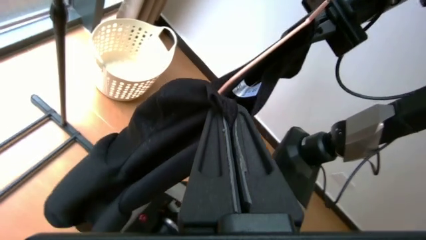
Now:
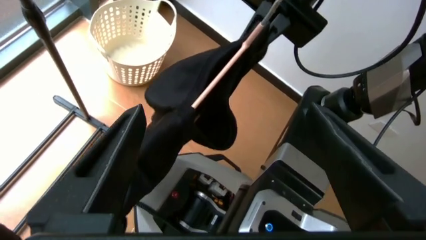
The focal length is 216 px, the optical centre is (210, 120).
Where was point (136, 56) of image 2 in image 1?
[128, 72]
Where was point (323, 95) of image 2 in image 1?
[304, 136]
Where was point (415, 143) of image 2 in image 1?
[369, 196]
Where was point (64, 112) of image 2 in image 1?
[39, 113]
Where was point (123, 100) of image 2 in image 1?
[105, 112]
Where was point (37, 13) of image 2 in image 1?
[64, 11]
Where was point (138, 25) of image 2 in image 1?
[136, 44]
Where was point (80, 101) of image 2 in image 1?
[63, 104]
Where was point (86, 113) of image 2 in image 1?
[64, 118]
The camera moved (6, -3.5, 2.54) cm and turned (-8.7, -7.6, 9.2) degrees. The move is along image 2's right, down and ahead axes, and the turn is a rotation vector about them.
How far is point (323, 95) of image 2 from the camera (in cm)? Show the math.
In image 1: (304, 136)
Lens distortion: small
Corrected for the turn = (304, 136) rotated by (8.7, 7.6, -9.2) degrees = (340, 84)
Disparity in x = 340 - 323 = 17 px
Pixels from centre = 340 - 210 = 130 px
Depth = (focal length · move right - pixels from centre · move ahead) / disparity = (216 · 6 - 130 · 2.54) / 17 = (1296 - 330.2) / 17 = 965.8 / 17 = 56.8 cm
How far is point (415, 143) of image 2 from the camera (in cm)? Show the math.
In image 1: (369, 196)
Lens distortion: small
Corrected for the turn = (369, 196) rotated by (8.7, 7.6, -9.2) degrees = (420, 137)
Disparity in y = 137 - 143 = -6 px, too small to triangulate
Depth by eye ≈ 149.3 cm
